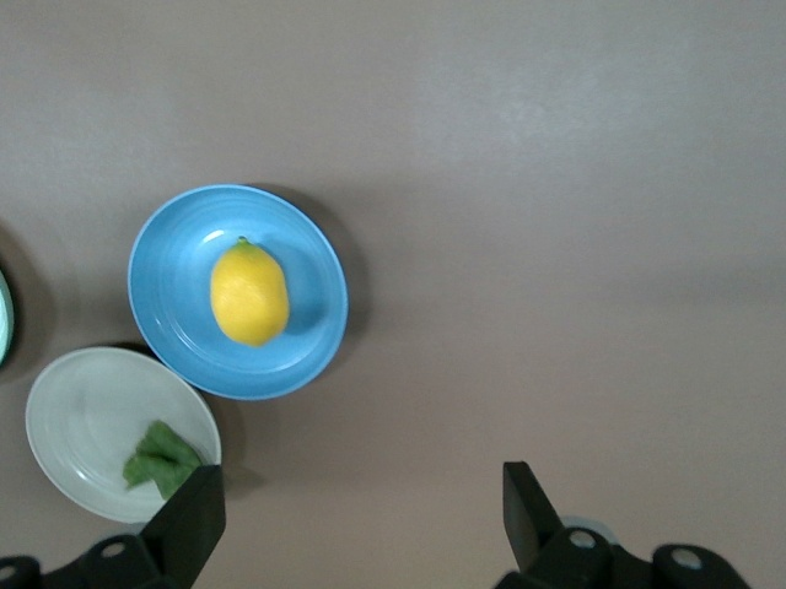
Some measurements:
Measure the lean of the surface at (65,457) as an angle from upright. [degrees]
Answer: 59°.
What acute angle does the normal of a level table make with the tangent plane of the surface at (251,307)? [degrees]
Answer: 76°.
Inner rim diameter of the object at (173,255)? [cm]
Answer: 18.3 centimetres.
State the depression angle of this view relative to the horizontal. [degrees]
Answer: 74°.
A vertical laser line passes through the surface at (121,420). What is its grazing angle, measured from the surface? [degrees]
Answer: 89°.
